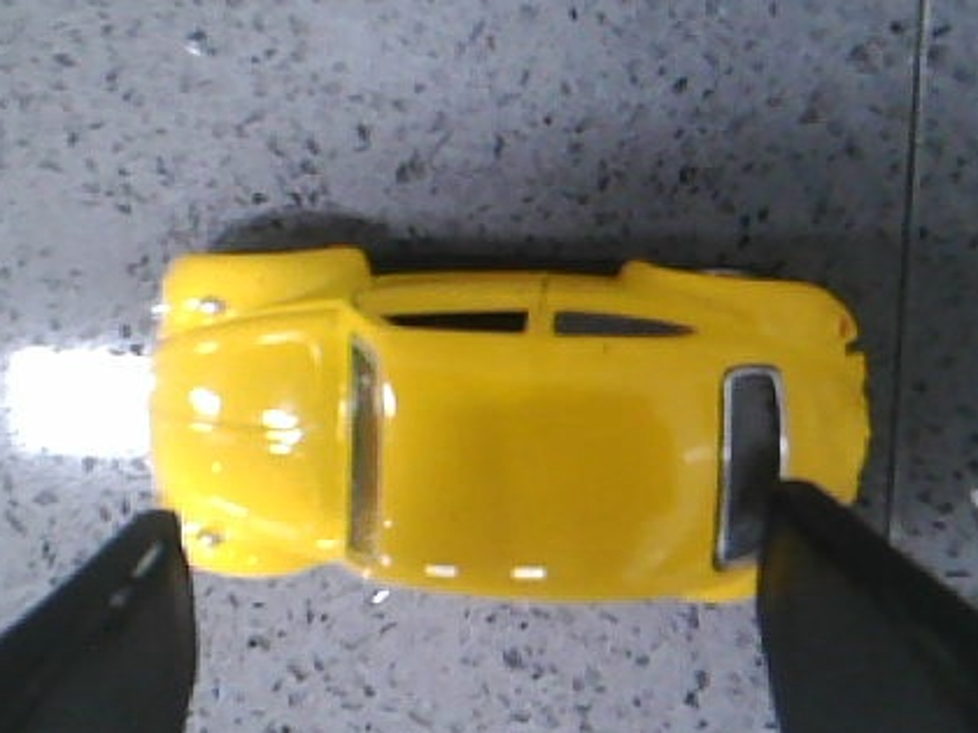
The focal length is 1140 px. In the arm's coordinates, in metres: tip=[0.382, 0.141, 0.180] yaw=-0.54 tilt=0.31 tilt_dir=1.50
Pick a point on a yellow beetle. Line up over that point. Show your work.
Yellow beetle: at (464, 431)
Going straight down, the gripper lands at: (529, 491)
Gap right in the image ~ -0.008 m
Gap up in the image ~ 0.008 m
Image right, in the arm's axes = (cos(yaw), sin(yaw)) = (cos(-0.54), sin(-0.54)) = (0.858, -0.514)
Image up, in the arm's axes = (-sin(yaw), cos(yaw)) = (0.514, 0.858)
Move = gap right * image right + gap up * image up = -0.008 * (0.858, -0.514) + 0.008 * (0.514, 0.858) = (-0.003, 0.011) m
New position = tip + move = (0.382, 0.141) + (-0.003, 0.011) = (0.379, 0.152) m
Distance to move = sqrt((-0.003)**2 + 0.011**2) = 0.011 m
Lined up already (within 0.02 m)? 0.011 < 0.02, so yes
